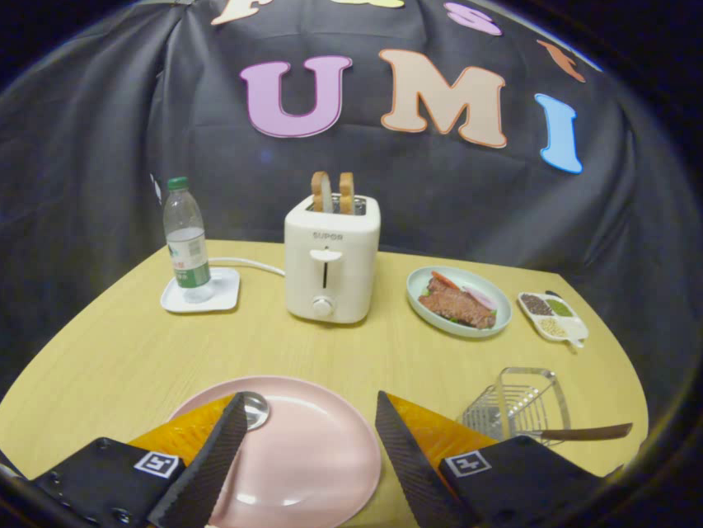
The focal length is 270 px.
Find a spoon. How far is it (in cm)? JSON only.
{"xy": [257, 408], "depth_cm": 25.6}
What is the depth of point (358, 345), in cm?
36.6
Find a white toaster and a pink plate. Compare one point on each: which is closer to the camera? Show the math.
White toaster: at (330, 238), depth ~ 32.3 cm
Pink plate: at (304, 473), depth ~ 20.0 cm
Comparison: 20.0 < 32.3
Closer to the camera: pink plate
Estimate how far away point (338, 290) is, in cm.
36.3
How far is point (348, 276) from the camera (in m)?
0.35
